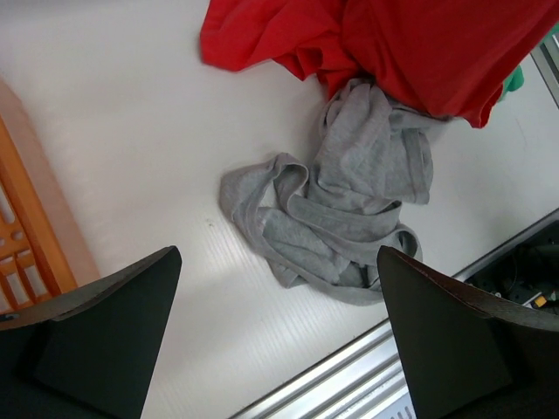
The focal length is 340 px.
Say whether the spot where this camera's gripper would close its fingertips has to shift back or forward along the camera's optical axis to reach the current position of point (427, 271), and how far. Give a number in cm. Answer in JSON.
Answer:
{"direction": "back", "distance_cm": 3.8}

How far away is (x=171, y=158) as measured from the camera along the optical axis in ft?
1.287

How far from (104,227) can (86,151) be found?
0.281 feet

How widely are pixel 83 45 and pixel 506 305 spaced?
46.3 centimetres

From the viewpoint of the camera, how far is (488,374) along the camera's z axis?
7.1 cm

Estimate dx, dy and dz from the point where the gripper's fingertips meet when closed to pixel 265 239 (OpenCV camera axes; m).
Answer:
(-0.017, 0.010, 0.234)

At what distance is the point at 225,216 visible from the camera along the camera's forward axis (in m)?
0.399

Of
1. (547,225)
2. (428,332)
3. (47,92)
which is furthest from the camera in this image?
(547,225)

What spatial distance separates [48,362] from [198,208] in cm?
33.0

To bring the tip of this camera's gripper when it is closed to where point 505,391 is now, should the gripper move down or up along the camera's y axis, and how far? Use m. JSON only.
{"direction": "down", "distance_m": 0.018}

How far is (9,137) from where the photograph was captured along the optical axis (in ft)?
0.678

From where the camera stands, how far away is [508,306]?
8.3 cm

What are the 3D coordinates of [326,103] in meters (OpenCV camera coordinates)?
(0.059, -0.147, 0.452)

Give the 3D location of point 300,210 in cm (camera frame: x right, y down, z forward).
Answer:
(2.2, -0.5, 40.0)

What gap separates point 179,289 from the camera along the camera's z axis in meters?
0.375

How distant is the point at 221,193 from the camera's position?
1.300 feet

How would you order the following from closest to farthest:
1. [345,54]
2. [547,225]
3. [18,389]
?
[18,389] < [345,54] < [547,225]

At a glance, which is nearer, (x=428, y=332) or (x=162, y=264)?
(x=428, y=332)

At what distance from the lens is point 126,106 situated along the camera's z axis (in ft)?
1.271

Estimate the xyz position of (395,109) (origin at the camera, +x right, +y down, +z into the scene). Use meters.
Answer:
(0.145, -0.134, 0.434)

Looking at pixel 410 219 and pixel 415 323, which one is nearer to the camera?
pixel 415 323

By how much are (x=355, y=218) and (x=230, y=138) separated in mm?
177

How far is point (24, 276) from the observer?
0.323 metres

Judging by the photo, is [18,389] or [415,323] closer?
[18,389]

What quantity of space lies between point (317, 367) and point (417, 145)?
0.310 meters

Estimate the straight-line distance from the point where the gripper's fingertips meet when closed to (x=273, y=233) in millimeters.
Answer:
245

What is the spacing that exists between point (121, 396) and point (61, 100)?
37.9cm
